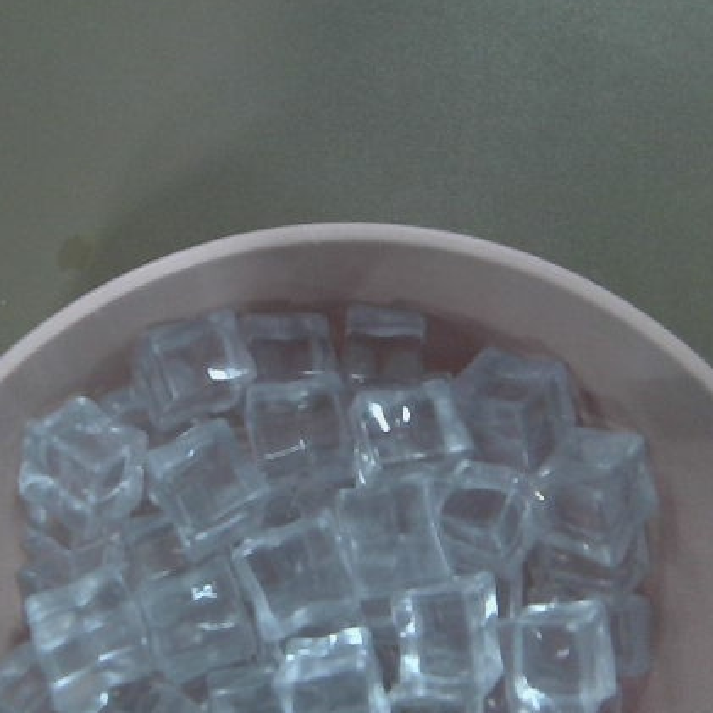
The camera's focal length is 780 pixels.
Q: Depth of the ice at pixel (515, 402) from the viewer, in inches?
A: 7 in.
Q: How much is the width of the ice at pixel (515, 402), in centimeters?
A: 3 cm.
